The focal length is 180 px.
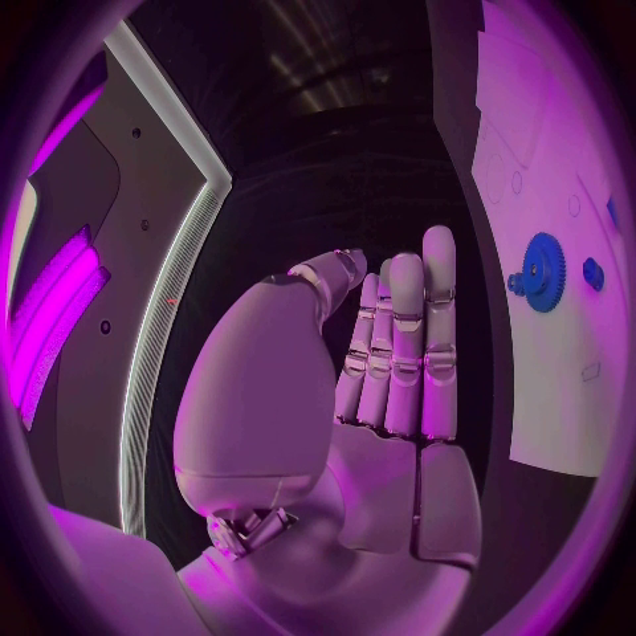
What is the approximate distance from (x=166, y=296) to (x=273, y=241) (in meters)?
1.001

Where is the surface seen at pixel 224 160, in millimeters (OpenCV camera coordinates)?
(-993, -1327, 1445)

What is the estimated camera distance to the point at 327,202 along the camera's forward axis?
878mm

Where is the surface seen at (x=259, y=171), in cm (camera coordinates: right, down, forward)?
(-52.9, -103.4, 131.7)

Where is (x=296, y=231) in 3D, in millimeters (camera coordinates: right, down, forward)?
(-124, -373, 902)

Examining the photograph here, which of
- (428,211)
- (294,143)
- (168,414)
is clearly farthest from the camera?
(294,143)

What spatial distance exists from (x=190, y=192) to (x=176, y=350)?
1165mm

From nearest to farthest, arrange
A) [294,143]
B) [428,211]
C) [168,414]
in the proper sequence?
[428,211] → [168,414] → [294,143]

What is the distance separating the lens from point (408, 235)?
66.0 centimetres

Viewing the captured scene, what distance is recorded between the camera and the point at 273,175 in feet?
3.898

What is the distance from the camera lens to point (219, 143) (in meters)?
1.333

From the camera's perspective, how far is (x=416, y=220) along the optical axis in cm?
66.2

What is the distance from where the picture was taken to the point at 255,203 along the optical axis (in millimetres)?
1161

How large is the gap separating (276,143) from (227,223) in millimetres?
706

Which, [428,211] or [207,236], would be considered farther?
[207,236]

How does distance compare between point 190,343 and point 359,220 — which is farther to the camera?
point 190,343

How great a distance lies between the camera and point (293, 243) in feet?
2.896

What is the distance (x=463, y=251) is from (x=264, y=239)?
100.2 cm

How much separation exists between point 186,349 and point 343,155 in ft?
4.775

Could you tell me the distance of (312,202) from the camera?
923mm

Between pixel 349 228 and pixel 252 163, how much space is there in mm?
1345

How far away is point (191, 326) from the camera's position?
105.5 cm
